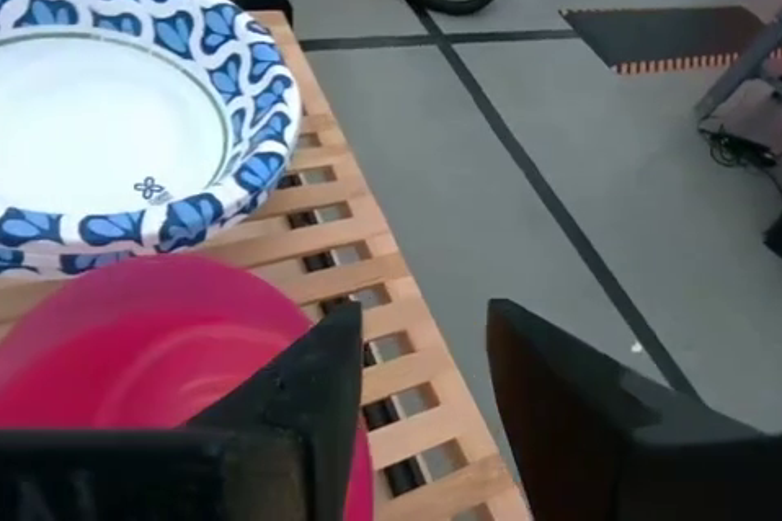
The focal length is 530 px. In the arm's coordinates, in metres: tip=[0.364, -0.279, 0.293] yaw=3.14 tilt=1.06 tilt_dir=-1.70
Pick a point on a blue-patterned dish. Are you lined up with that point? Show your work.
Blue-patterned dish: pixel (72, 98)
Where the gripper would land, going straight down: (325, 483)
Error right in the image ≈ -0.149 m
Error up in the image ≈ 0.177 m
Image right, in the arm's axes = (cos(yaw), sin(yaw)) = (cos(3.14), sin(3.14)) = (-1.000, 0.002)
Image up, in the arm's axes = (-sin(yaw), cos(yaw)) = (-0.002, -1.000)
Move = error right · image right + error up · image up = -0.149 · (-1.000, 0.002) + 0.177 · (-0.002, -1.000) = (0.149, -0.177) m
Goal = tip + move = (0.364, -0.279) + (0.149, -0.177) = (0.513, -0.456) m
Length of the move = √(0.149² + (-0.177)²) = 0.231 m
Lined up (within 0.02 m)? 0.231 ≥ 0.02, so no
